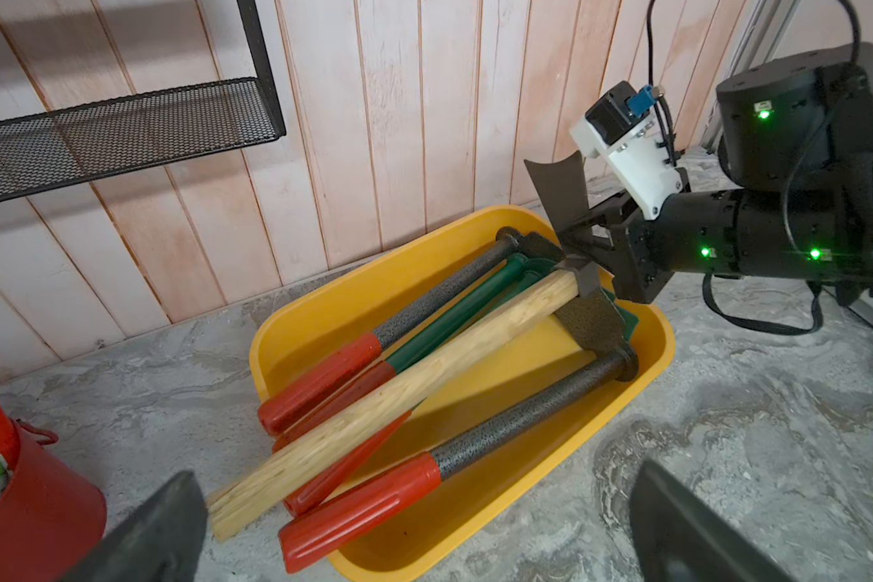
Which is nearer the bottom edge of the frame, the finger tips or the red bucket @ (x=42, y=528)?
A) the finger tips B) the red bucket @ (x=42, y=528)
B
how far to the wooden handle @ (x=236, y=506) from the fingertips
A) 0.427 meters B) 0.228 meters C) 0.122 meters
B
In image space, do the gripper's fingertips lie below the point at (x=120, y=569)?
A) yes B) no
B
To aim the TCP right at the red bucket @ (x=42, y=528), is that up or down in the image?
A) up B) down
B
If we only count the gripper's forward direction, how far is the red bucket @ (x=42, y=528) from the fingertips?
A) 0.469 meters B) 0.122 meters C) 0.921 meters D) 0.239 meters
B
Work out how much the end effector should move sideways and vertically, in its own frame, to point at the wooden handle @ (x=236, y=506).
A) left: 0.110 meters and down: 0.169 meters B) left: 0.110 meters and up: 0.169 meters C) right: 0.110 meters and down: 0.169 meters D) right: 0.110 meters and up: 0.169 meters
A
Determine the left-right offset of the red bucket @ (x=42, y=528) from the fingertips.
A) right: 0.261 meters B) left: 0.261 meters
B
